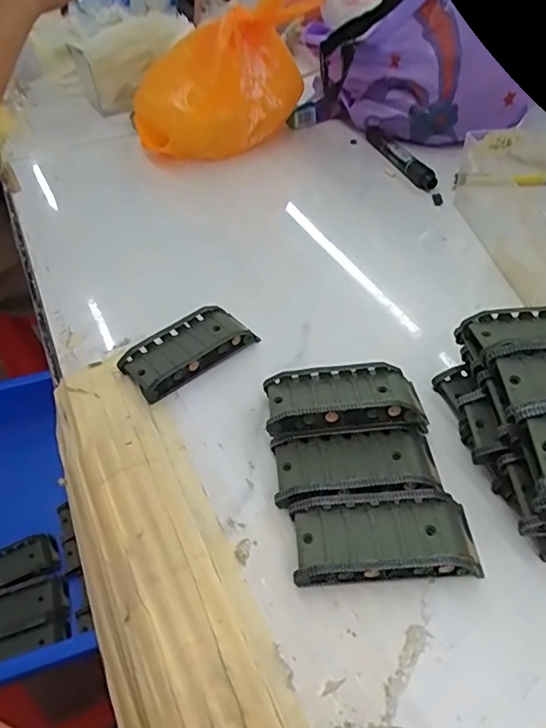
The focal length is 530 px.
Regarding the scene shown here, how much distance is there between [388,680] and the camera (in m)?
0.25

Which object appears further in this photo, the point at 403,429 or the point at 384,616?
the point at 403,429

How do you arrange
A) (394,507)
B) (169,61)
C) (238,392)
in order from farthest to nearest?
(169,61), (238,392), (394,507)

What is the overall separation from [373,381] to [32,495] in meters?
0.63

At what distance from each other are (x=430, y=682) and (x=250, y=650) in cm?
8.5

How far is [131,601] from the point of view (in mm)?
271

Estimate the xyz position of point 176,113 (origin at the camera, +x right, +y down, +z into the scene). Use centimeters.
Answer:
(-10.1, -26.1, 55.4)

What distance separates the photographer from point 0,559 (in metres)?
0.59

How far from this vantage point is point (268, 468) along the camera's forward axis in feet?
1.09

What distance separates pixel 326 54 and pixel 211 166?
0.582ft

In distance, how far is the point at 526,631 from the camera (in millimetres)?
262

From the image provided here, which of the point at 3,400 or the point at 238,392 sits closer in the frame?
the point at 238,392

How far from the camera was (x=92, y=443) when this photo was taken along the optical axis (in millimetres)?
348

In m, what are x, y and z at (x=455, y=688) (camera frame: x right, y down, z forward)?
(0.084, 0.150, 0.245)

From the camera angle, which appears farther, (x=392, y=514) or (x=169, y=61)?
(x=169, y=61)

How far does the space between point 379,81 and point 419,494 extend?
1.706 ft

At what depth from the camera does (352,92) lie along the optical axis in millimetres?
649

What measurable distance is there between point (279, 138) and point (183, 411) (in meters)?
0.45

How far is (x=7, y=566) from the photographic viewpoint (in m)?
0.58

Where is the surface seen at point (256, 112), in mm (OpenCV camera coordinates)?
(-19, -280, 592)

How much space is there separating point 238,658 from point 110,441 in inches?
6.09

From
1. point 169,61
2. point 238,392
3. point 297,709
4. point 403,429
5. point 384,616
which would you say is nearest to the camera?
point 297,709

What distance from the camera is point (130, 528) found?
297 millimetres
